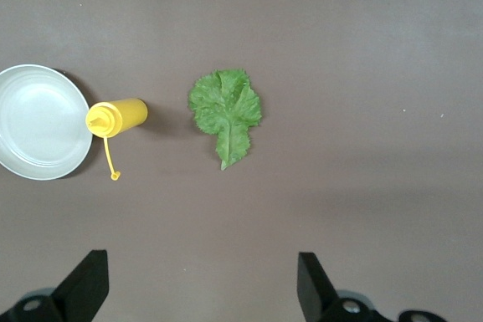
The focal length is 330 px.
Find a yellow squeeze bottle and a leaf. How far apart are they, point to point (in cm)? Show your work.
Yellow squeeze bottle: pixel (109, 119), depth ~ 41.5 cm
Leaf: pixel (223, 103), depth ~ 54.0 cm
Difference in the image plane ~ 15.0 cm
Depth difference = 54.0 - 41.5 = 12.5 cm
Distance = sqrt(difference in the image plane**2 + depth difference**2) = sqrt(15.0**2 + 12.5**2) = 19.5 cm
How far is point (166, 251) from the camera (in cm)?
61.0
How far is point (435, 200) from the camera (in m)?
0.572
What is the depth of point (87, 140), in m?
0.557
